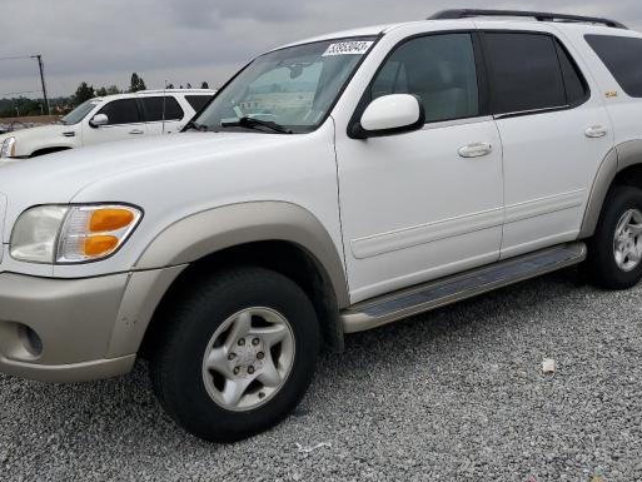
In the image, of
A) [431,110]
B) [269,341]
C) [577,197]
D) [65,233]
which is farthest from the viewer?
[577,197]

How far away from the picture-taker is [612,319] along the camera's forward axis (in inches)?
160

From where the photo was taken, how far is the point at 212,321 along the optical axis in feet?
8.51

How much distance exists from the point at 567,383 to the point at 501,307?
116cm

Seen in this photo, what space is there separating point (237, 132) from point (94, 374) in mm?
1429

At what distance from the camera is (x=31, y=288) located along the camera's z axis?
237 centimetres

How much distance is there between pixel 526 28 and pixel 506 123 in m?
0.77

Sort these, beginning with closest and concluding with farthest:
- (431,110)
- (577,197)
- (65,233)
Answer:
(65,233) < (431,110) < (577,197)

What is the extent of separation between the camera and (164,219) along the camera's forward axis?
2.50m

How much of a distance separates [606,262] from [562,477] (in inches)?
88.9

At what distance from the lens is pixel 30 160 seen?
3.10 m

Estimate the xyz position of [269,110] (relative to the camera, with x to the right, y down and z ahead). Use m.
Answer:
(-0.27, -0.69, 3.35)

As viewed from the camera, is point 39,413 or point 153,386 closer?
point 153,386

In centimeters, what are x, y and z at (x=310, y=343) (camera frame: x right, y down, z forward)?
(-5, 47, 292)

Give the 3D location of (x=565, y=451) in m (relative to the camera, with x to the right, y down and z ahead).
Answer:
(1.01, 0.87, 2.67)

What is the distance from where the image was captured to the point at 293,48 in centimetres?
383

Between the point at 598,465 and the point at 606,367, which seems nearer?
the point at 598,465

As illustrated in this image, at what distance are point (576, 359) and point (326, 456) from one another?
1612mm

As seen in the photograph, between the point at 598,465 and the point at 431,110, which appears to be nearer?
the point at 598,465

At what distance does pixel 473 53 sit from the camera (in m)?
3.63

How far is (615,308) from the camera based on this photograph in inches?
167

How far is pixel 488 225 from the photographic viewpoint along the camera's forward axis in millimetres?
3553

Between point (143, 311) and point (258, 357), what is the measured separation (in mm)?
593
